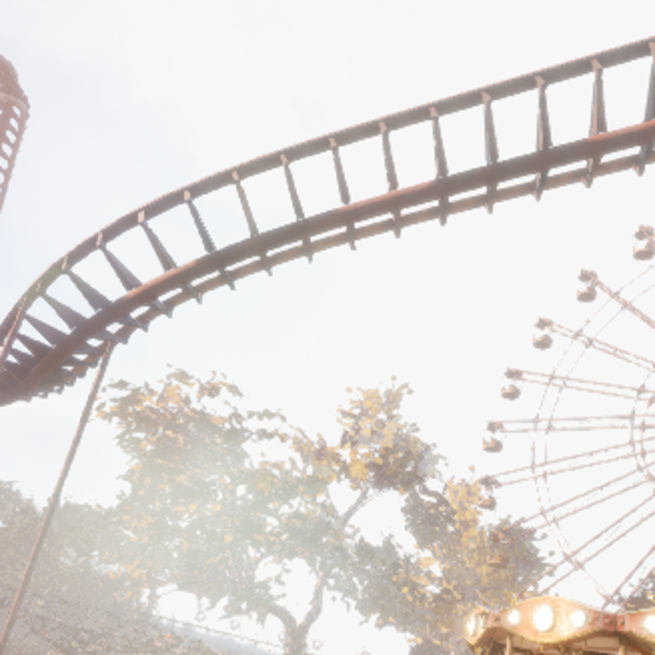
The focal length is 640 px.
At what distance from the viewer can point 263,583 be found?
60395mm

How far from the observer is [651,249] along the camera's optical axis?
60.4 meters

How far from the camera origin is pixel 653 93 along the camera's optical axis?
40.3ft

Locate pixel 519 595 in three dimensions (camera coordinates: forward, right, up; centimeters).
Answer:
(5098, 1536, -2199)

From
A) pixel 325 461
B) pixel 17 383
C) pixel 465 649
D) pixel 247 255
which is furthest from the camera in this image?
pixel 465 649

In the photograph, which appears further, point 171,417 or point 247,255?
point 171,417

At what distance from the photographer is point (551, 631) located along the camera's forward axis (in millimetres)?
8822

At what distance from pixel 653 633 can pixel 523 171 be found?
794 cm

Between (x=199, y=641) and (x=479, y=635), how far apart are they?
658 inches

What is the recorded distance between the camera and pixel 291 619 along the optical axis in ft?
184

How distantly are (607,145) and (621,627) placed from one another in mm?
8113

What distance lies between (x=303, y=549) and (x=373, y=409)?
19973 mm

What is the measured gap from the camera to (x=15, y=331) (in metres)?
13.1

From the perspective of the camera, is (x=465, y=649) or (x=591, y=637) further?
(x=465, y=649)

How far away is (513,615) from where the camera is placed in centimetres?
943

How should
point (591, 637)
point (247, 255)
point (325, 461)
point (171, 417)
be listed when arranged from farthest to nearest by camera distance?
point (325, 461) > point (171, 417) > point (247, 255) > point (591, 637)

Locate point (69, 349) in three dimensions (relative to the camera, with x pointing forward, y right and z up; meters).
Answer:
(13.44, -5.64, -0.53)

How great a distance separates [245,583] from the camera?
5395 centimetres

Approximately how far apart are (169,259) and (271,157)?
2.71 metres

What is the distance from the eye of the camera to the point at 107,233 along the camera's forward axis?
12561mm

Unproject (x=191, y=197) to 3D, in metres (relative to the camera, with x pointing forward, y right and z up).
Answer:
(12.48, -2.66, 2.36)

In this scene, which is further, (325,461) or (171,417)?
(325,461)

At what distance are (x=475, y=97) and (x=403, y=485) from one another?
55404 millimetres
